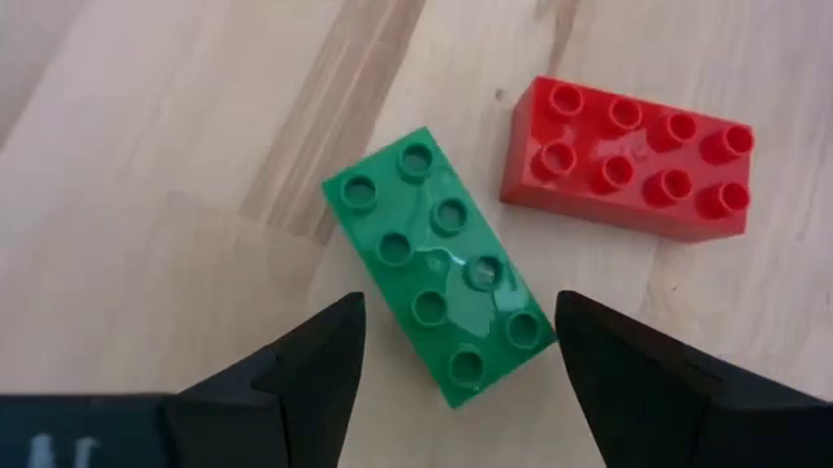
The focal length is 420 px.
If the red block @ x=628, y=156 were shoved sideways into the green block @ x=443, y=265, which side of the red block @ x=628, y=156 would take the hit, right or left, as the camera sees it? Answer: left
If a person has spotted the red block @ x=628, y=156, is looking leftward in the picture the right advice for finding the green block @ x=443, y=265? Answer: yes
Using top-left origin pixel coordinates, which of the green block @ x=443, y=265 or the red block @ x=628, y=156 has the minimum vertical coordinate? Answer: the red block
